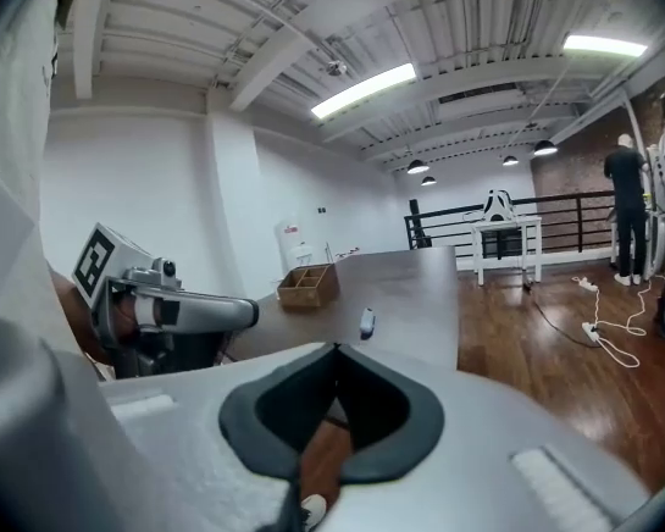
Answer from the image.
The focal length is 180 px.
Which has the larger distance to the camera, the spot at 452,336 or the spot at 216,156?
the spot at 216,156

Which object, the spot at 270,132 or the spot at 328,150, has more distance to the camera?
the spot at 328,150

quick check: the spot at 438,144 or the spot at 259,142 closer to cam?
the spot at 259,142

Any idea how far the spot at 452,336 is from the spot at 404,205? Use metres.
5.98 meters

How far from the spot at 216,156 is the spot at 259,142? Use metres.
0.90 meters

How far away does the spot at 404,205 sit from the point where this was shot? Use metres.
5.53 meters

